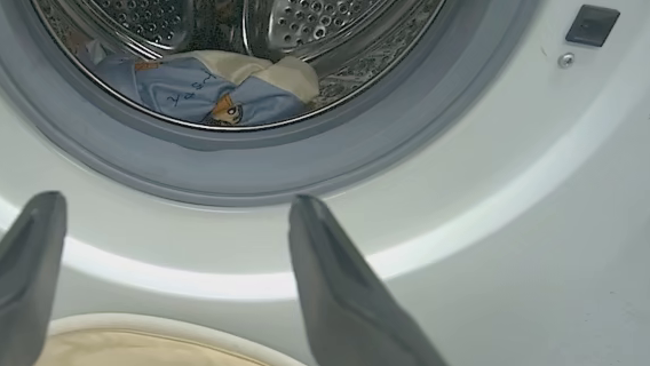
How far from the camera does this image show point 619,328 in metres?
0.895

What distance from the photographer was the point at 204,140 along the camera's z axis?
422mm

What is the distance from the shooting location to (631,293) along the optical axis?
96.3 cm

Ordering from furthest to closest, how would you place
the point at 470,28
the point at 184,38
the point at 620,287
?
1. the point at 620,287
2. the point at 184,38
3. the point at 470,28

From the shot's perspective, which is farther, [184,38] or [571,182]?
[184,38]

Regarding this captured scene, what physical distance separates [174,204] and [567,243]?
268 mm

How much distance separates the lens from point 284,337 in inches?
18.30

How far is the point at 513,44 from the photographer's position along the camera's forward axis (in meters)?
0.339

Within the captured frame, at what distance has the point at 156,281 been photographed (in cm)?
42.4

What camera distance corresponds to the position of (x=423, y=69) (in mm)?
371

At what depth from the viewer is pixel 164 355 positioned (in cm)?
43.6

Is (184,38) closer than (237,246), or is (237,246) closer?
(237,246)

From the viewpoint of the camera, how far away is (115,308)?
426mm

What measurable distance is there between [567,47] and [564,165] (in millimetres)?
75

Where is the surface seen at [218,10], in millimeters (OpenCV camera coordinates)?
(-122, -201, 641)

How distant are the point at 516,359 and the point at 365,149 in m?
0.244

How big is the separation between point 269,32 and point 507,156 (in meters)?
0.357

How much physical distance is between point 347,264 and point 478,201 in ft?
1.114

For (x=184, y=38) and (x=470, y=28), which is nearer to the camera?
(x=470, y=28)

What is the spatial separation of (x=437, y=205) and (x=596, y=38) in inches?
5.46

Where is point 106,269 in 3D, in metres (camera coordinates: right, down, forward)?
(-0.163, 0.067, 0.411)

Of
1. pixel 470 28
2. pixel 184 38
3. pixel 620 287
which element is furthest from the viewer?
pixel 620 287

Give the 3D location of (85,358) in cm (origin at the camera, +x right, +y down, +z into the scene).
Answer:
(-18.7, 14.1, 42.7)
